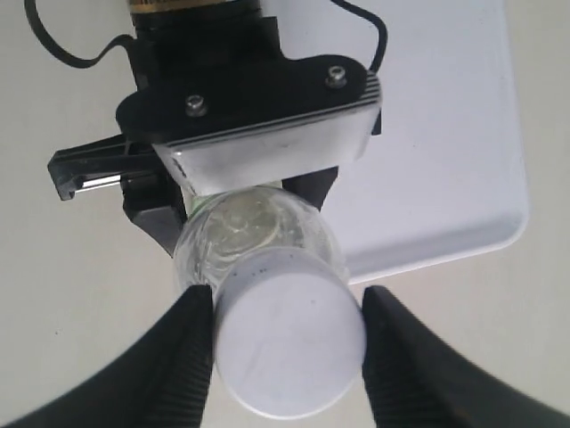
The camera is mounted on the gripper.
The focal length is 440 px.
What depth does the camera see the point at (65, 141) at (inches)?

about 12.1 in

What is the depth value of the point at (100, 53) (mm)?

about 306 mm

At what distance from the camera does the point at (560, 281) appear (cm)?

about 41.1 cm

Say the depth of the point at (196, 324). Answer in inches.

about 4.0 in

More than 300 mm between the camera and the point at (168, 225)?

no

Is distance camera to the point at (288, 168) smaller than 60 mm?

no

